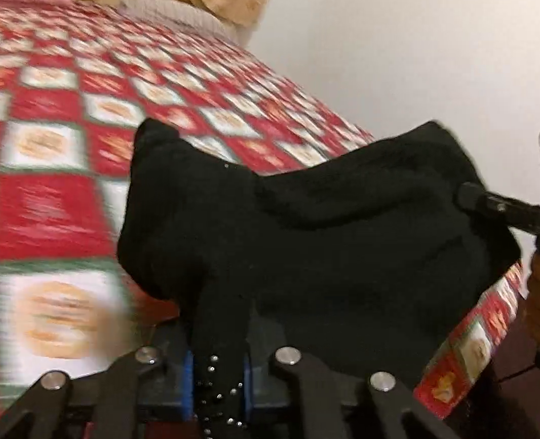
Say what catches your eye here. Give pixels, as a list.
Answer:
- pants [328,256]

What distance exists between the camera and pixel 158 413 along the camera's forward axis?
0.063 metres

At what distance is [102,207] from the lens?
0.747ft

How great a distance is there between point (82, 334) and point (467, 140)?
1691 mm

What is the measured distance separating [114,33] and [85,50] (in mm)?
286

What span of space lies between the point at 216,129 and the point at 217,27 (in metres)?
1.322

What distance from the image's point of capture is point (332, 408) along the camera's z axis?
2.55 inches

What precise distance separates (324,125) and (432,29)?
127.1 cm

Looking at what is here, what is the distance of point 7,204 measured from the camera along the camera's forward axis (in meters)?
0.176

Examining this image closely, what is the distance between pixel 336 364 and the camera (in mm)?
125

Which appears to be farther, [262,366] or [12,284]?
[12,284]

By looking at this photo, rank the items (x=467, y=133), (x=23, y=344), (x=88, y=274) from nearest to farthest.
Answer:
(x=23, y=344) < (x=88, y=274) < (x=467, y=133)

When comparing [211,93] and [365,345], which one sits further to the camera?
[211,93]

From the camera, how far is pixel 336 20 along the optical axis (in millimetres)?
1806

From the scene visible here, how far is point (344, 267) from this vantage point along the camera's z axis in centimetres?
15.0

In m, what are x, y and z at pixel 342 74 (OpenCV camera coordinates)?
(0.501, -0.933, 1.836)

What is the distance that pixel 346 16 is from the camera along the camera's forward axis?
173.9 centimetres

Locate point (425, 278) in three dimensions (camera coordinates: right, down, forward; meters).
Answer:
(0.094, 0.034, 0.166)
